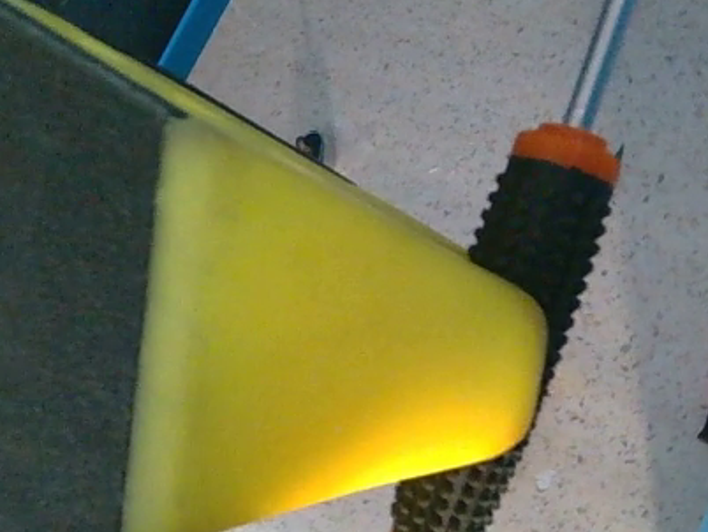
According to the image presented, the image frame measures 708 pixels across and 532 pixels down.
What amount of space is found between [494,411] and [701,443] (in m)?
0.252

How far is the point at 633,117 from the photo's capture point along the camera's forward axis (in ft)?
1.135

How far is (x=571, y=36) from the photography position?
38.8cm

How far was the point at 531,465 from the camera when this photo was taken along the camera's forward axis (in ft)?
1.017

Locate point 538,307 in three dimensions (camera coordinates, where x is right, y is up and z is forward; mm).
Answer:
(18, -4, 67)

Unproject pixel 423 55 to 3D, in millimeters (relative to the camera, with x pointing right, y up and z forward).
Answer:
(45, 134, 454)

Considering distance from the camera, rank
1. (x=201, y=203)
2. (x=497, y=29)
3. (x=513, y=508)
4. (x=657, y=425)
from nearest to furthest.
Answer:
(x=201, y=203), (x=657, y=425), (x=513, y=508), (x=497, y=29)

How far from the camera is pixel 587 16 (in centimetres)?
38.6

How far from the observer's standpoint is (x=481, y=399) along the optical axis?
2.43 inches

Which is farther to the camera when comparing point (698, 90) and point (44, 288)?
point (698, 90)

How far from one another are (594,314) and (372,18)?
283mm

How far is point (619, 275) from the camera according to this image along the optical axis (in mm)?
319

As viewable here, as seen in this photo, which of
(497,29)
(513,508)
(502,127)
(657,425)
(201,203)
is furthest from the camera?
(497,29)

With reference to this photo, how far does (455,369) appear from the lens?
6.0cm

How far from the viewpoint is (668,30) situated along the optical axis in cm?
35.2

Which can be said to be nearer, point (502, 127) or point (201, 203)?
point (201, 203)

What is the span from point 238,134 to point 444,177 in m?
0.360

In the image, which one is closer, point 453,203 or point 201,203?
point 201,203

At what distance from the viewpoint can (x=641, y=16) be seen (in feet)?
1.196

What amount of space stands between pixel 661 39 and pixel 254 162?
0.359 m

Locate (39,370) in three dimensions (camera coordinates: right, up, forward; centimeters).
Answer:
(-2.4, -0.8, 5.2)

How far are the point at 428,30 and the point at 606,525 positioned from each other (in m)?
0.322
